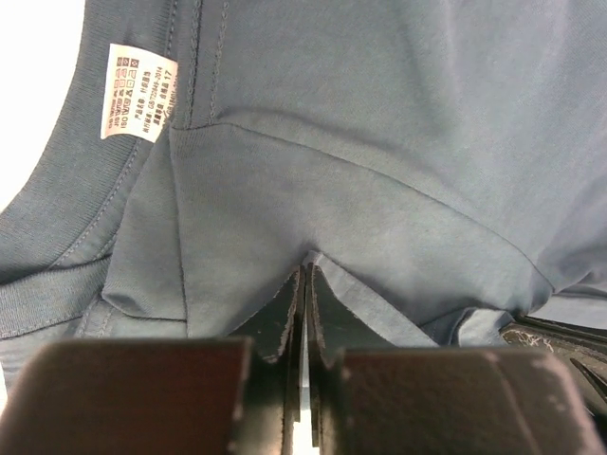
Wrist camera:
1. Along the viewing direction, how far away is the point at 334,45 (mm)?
Looks like 126 millimeters.
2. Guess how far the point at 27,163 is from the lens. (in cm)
The point at 27,163 sits about 11.2 centimeters away.
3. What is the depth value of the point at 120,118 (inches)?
The camera is 4.5 inches from the point at 120,118.
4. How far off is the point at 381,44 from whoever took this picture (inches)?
The depth is 5.2 inches.
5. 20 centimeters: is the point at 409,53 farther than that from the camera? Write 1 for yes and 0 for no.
0
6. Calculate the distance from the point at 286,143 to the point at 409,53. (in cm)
That's roughly 5.6 centimeters.
